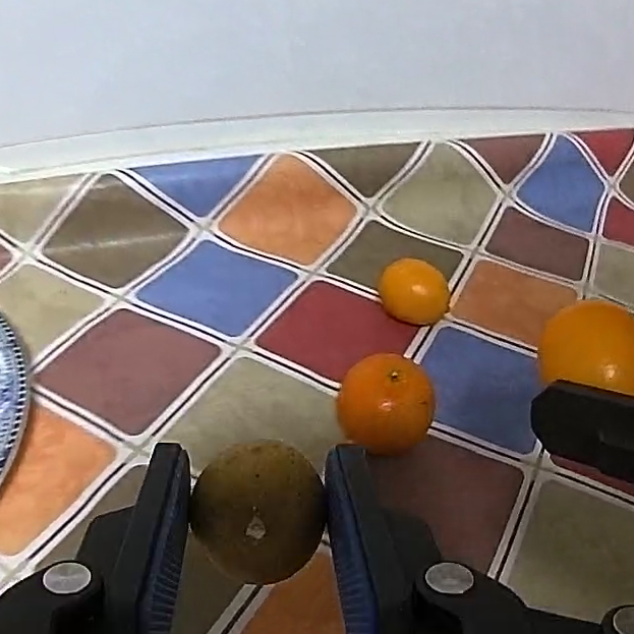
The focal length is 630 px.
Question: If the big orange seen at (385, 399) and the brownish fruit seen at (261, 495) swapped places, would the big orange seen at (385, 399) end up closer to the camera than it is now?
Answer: Yes

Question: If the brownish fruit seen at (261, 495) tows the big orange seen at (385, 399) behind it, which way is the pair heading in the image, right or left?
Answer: Left

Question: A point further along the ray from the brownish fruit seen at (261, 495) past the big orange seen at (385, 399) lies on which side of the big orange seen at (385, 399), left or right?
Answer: Right

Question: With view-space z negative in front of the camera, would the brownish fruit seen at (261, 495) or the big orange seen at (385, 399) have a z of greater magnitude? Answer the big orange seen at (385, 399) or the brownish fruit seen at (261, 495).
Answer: The big orange

